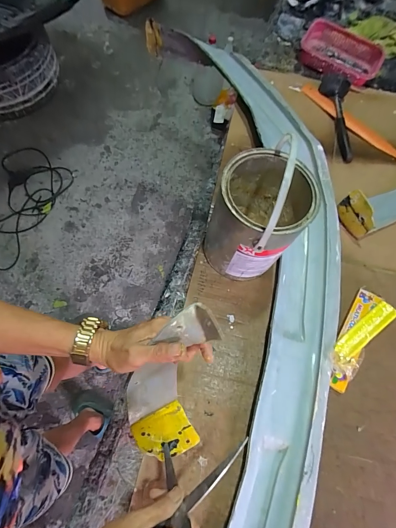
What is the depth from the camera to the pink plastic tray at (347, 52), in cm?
84.2
